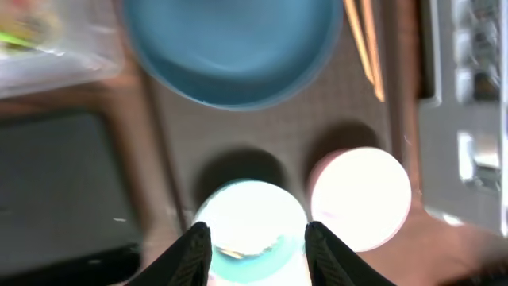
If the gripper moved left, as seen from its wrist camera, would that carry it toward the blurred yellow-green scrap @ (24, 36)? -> Yes
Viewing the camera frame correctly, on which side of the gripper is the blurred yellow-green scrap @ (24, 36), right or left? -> Left
